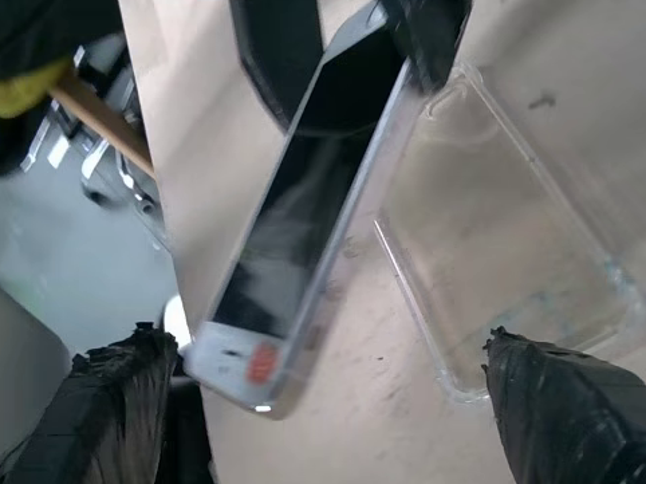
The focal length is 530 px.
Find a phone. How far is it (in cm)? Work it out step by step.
Pixel: (257, 333)
Opposite edges: (230, 399), (392, 41)
Span in pixels = √((392 − 230)² + (399 − 41)²) = 393 px
Actual span ≈ 9.8 cm
Depth = focal length × actual span ÷ span in pixels = 530 × 9.8 ÷ 393 = 13.2 cm
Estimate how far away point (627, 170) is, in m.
0.153
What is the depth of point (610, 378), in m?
0.073
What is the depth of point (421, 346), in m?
0.181
